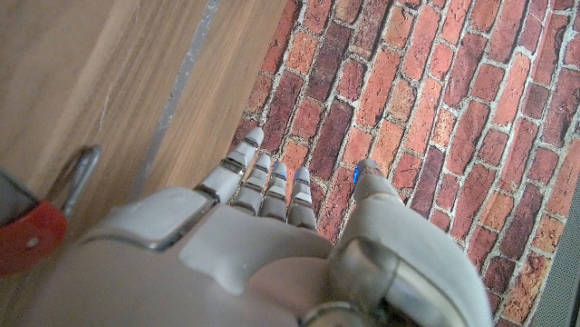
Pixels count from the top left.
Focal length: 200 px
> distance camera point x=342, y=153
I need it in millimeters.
504
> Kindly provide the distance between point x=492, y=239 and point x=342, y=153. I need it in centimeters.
46.2
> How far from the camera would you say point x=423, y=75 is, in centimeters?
51.5
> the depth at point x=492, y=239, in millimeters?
539
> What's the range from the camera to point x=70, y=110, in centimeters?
12.0
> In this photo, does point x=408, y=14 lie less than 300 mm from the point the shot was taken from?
Nope
